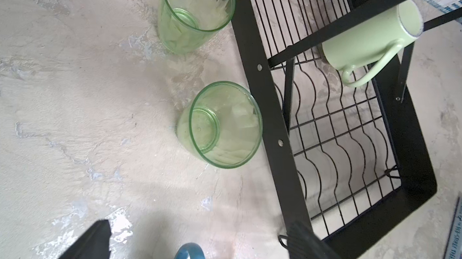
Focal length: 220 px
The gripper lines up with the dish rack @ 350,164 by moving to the right.
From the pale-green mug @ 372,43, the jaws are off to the left as seen in the photo.
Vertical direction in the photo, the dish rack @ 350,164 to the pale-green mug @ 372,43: up.
